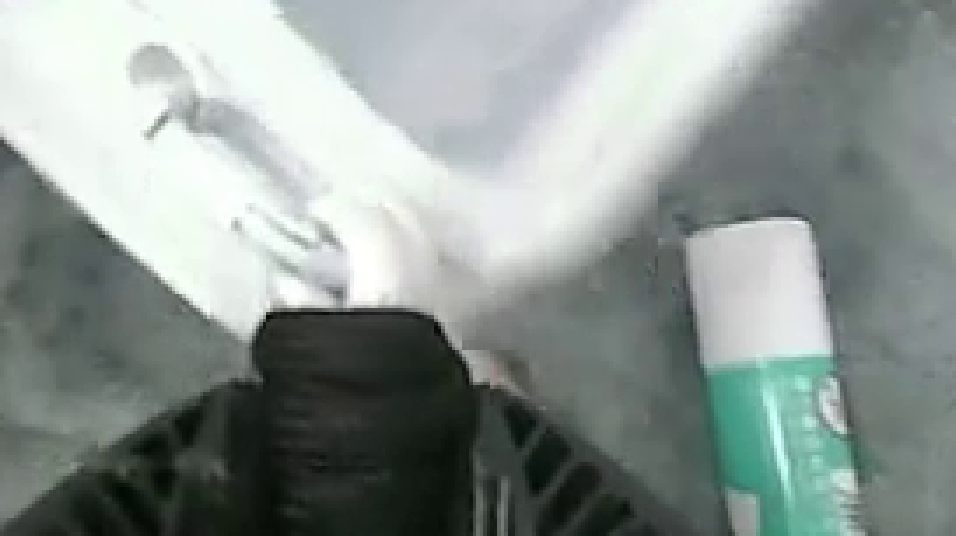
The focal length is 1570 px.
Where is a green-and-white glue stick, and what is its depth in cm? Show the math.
Location: (803, 478)
Edges: (728, 506), (858, 481)
Size in pixels = √((858 - 728)² + (506 - 481)²) = 132 px
Physical size ≈ 2.0 cm
Distance = focal length · physical size / size in pixels = 1570 · 2.0 / 132 = 23.8 cm
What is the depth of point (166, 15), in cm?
15.0
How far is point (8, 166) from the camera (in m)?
0.245
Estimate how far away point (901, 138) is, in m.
0.268
